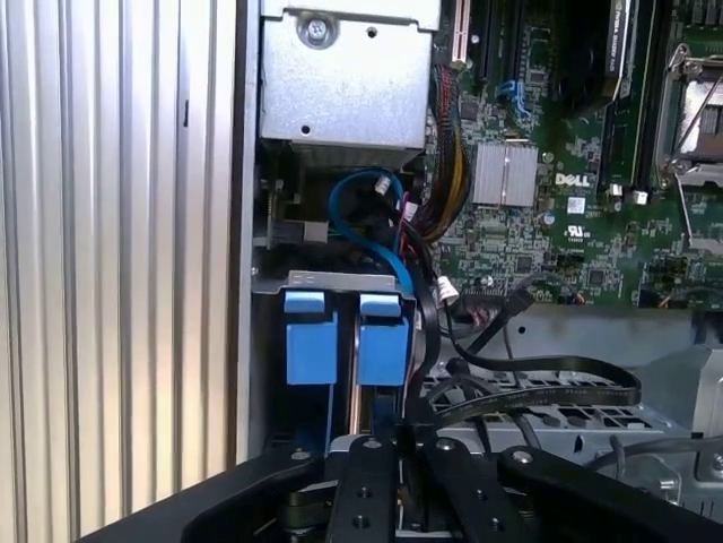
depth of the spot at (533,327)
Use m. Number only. 0.350
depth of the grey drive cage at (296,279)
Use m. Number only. 0.182
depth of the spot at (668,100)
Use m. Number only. 0.320
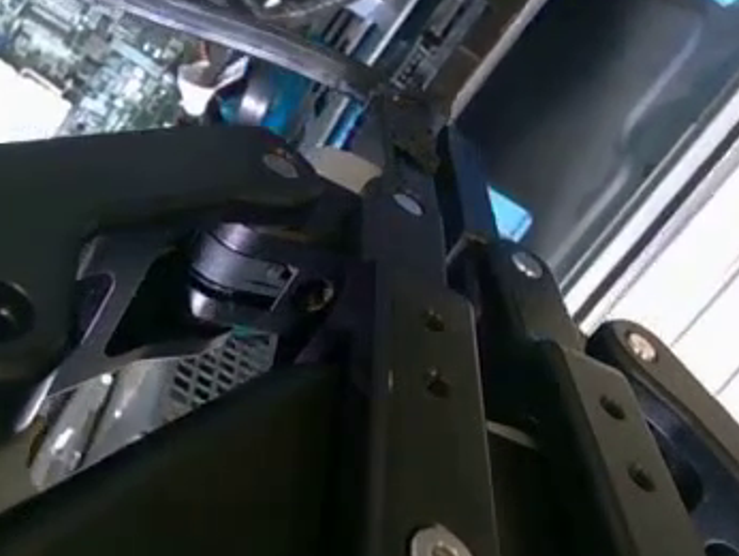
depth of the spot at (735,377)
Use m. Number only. 0.423
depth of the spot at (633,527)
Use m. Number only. 0.075
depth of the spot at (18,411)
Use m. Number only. 0.069
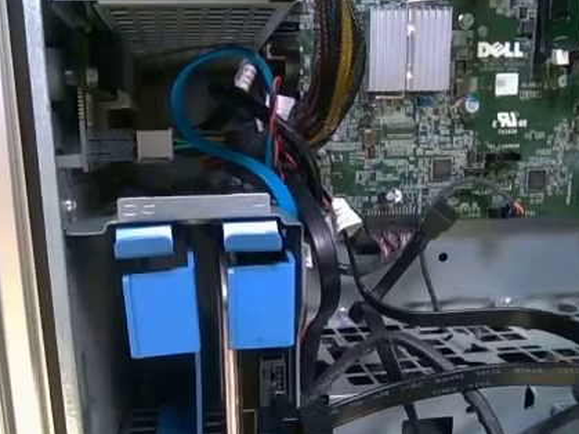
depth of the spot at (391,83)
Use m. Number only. 0.293
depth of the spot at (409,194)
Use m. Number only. 0.311
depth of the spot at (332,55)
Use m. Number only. 0.220
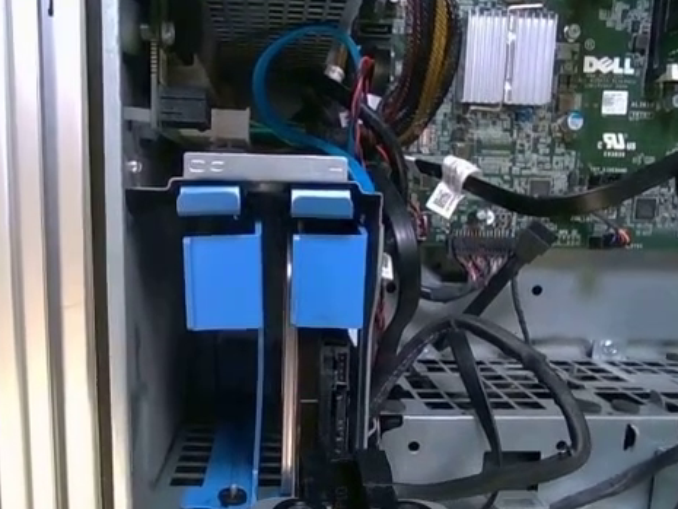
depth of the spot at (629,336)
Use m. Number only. 0.333
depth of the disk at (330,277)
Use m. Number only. 0.159
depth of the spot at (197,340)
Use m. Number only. 0.286
